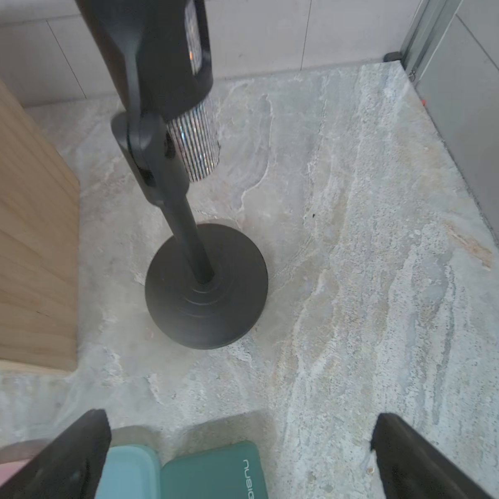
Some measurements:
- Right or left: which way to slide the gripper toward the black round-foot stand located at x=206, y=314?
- Left, that's it.
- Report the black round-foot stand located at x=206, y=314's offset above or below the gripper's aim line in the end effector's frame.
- Move the gripper 5.6 cm down.
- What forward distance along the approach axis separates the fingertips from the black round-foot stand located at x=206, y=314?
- It's 13.4 cm.
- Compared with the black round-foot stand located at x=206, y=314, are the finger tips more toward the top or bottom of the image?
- The finger tips are closer to the bottom edge than the black round-foot stand located at x=206, y=314.
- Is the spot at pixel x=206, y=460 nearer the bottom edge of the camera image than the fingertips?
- Yes.
